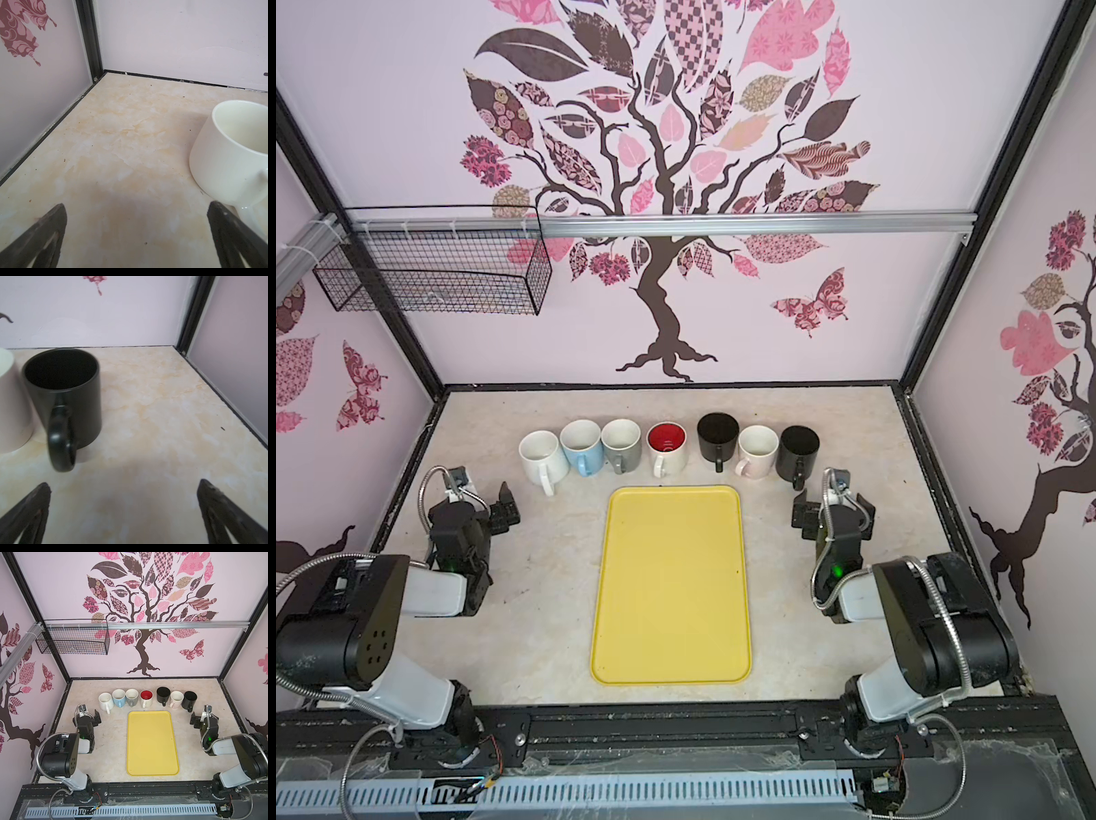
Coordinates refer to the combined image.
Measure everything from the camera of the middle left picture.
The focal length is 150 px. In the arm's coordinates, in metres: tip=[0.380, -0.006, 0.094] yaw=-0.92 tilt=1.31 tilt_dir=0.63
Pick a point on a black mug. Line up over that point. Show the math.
Black mug: pixel (65, 396)
Spot straight below the gripper: (115, 524)
Gap right in the image ≈ -0.053 m
Gap up in the image ≈ 0.073 m
Image right, in the arm's axes = (cos(yaw), sin(yaw)) = (cos(-0.92), sin(-0.92)) = (0.606, -0.796)
Image up, in the arm's axes = (-sin(yaw), cos(yaw)) = (0.796, 0.606)
Move = gap right × image right + gap up × image up = -0.053 × (0.606, -0.796) + 0.073 × (0.796, 0.606) = (0.026, 0.086) m
New position = tip + move = (0.380, -0.006) + (0.026, 0.086) = (0.406, 0.080) m
Length of the move = √(0.026² + 0.086²) = 0.090 m
Lined up already (within 0.02 m)? 0.090 ≥ 0.02, so no
